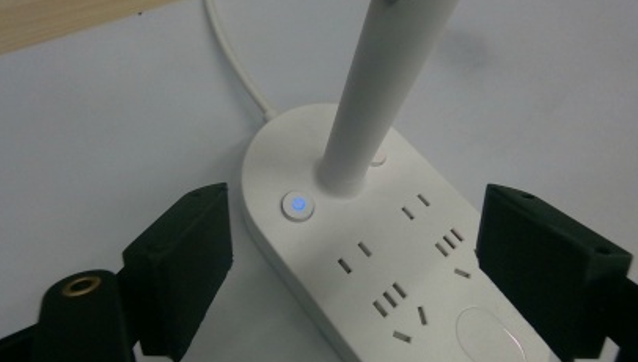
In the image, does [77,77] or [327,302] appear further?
[77,77]

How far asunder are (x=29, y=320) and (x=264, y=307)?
0.10 meters

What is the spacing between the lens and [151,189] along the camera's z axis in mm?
191

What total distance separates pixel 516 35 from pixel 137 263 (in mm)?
362

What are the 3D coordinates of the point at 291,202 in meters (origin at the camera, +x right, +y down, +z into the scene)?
(-0.013, 0.010, 0.166)

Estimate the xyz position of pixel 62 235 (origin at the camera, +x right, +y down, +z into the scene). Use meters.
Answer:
(-0.131, 0.028, 0.173)

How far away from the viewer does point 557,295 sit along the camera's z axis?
72mm

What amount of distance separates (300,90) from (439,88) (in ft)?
0.36

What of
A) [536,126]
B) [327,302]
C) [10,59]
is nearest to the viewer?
[327,302]

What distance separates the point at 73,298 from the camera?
6.0cm

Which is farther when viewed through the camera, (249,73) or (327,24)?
(327,24)

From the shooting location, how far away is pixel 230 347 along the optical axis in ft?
0.53

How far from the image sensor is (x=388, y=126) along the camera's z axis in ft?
0.43

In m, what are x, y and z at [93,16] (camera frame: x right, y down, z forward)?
(-0.164, -0.120, 0.247)

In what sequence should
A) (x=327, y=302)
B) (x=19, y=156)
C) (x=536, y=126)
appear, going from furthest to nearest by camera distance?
(x=536, y=126)
(x=19, y=156)
(x=327, y=302)

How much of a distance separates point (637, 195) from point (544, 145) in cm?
7.2

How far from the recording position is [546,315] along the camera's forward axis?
0.07m

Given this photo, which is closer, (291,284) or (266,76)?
(291,284)

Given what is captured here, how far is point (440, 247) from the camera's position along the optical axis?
0.552 ft

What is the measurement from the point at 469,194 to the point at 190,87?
19.7 centimetres

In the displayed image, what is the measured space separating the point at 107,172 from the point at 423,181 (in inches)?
6.93

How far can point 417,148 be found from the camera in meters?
0.23

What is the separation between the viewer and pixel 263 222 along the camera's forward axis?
0.530 ft
